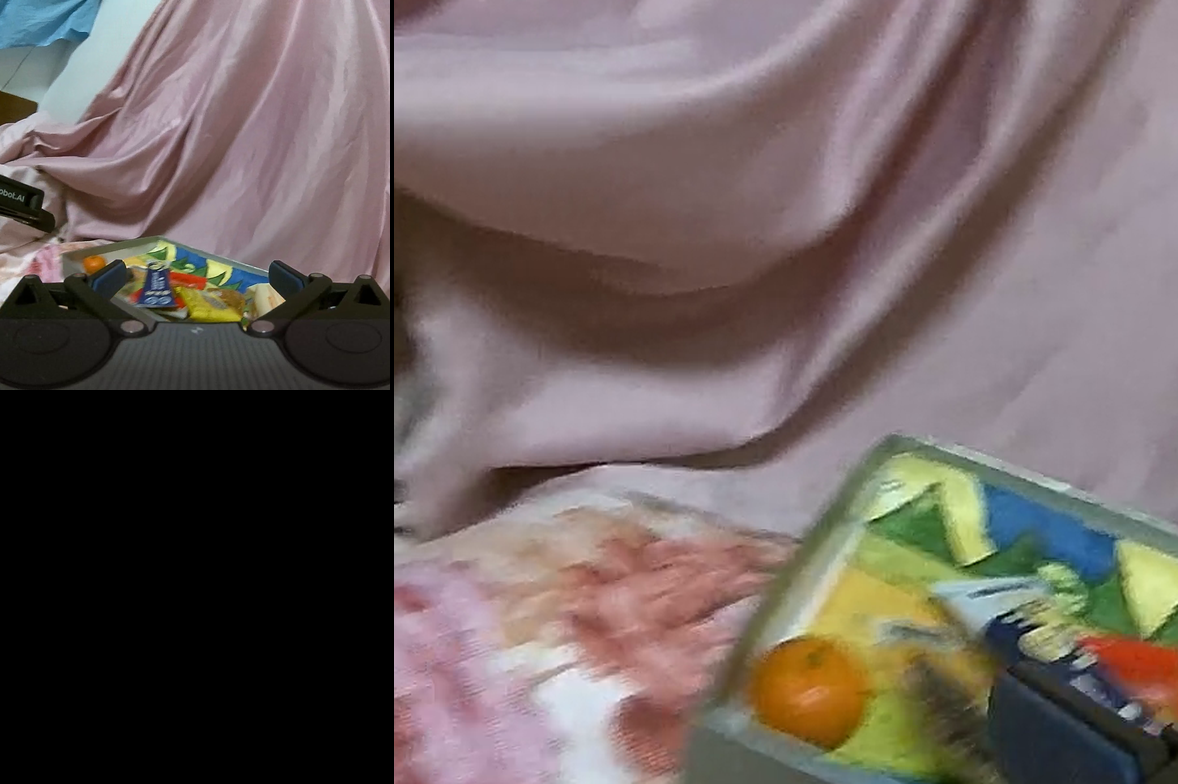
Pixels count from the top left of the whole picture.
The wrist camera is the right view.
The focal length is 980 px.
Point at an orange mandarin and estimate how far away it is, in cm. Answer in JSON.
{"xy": [804, 688], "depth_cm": 26.8}
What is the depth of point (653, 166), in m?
0.35
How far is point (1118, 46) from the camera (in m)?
0.48
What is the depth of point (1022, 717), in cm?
12.8
